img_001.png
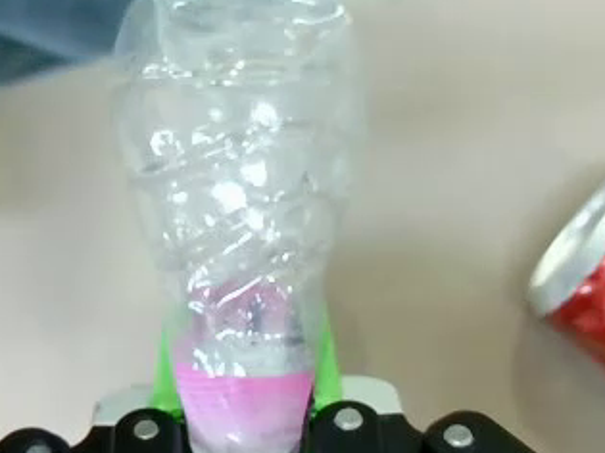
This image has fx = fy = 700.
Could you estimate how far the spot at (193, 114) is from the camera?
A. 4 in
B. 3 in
A.
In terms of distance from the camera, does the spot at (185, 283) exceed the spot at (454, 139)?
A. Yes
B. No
B.
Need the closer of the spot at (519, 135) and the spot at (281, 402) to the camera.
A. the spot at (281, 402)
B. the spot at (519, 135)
A.
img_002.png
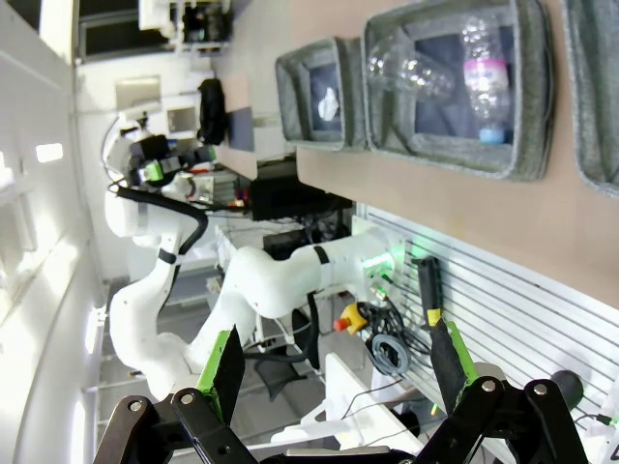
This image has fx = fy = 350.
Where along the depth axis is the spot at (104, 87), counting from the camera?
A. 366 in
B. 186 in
B.
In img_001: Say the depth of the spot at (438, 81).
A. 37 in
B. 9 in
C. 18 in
B.
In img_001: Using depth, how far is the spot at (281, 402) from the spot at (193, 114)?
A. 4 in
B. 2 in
B.
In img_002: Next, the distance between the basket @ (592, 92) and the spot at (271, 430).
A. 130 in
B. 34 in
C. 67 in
A.
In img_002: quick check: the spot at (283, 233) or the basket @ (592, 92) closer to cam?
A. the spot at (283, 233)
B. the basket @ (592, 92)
B.
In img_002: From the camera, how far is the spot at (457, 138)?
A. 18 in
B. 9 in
A.
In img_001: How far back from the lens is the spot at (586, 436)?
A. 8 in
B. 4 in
A.
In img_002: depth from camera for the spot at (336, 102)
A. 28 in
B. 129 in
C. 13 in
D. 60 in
A.
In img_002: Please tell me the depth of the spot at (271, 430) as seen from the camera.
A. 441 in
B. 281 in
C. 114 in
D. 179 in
C.
